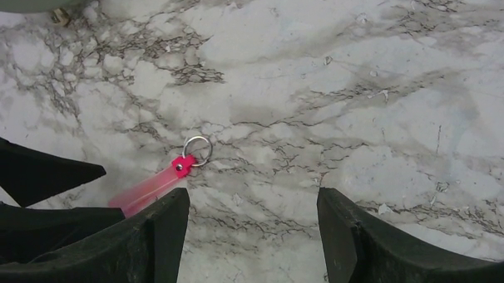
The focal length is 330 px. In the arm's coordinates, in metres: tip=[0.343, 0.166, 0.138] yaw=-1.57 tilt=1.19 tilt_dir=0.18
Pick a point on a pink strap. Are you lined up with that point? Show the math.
Pink strap: at (137, 197)
Going straight down, the gripper lands at: (320, 214)
Offset right in the image ≈ -0.190 m
Offset up in the image ≈ 0.024 m
Image right, in the arm's axes = (cos(yaw), sin(yaw)) = (cos(-1.57), sin(-1.57)) = (0.001, -1.000)
Image up, in the arm's axes = (-sin(yaw), cos(yaw)) = (1.000, 0.001)
Move = offset right × image right + offset up × image up = -0.190 × (0.001, -1.000) + 0.024 × (1.000, 0.001) = (0.024, 0.190) m
Target = tip + move = (0.343, 0.166) + (0.024, 0.190) = (0.367, 0.356) m
Distance to move = √(0.024² + 0.190²) = 0.192 m
Lined up (within 0.02 m)? 0.192 ≥ 0.02, so no
